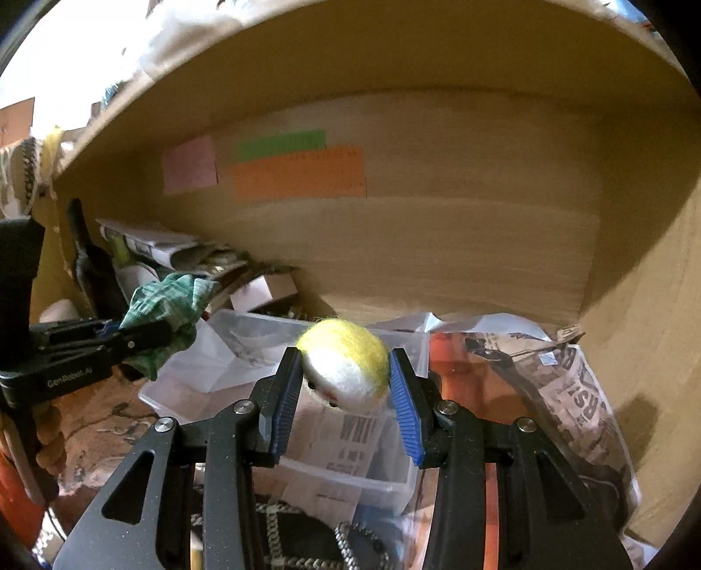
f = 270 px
<question>Which has more distance from the camera: pixel [329, 412] or the cardboard box at [261, 292]?</question>
<answer>The cardboard box at [261, 292]</answer>
<question>Which one is more distant from the lens: pixel [188, 97] or pixel [545, 135]?</question>
<answer>Pixel [545, 135]</answer>
<question>Distance of pixel [357, 226] from the lens? Measure in meters.</question>
<answer>0.342 m</answer>
